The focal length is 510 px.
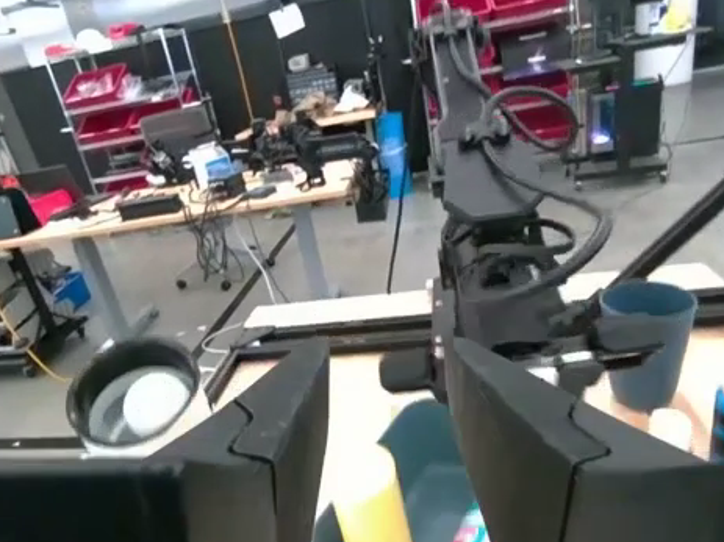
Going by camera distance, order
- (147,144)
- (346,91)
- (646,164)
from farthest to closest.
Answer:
(346,91), (646,164), (147,144)

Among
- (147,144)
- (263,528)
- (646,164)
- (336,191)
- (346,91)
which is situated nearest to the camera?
(263,528)

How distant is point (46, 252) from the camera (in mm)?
3011

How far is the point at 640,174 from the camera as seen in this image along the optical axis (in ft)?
12.55

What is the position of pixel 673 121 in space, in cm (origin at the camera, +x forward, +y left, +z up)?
(455.5, -275.5, 133.1)

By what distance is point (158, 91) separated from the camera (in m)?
4.49

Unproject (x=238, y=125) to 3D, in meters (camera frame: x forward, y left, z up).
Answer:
(4.640, 1.143, 1.341)

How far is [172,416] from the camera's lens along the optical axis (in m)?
0.40

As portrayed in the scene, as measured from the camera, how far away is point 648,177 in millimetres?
3847

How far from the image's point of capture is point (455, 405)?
100 mm

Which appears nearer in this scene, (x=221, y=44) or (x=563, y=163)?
(x=563, y=163)

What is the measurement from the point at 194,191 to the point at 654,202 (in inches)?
115.38

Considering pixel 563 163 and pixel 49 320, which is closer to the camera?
pixel 49 320

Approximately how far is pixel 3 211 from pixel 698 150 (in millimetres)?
4820

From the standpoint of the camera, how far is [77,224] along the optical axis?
2.26 m

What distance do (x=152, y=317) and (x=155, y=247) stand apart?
4.806 feet

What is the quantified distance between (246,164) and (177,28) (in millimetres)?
2782

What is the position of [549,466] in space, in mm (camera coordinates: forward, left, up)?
(64, -23, -25)

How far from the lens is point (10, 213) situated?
7.407 feet

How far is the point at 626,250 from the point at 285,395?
3160 millimetres

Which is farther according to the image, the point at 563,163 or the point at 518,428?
the point at 563,163

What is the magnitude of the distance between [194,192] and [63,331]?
4.446ft

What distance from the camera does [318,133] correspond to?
2260 millimetres
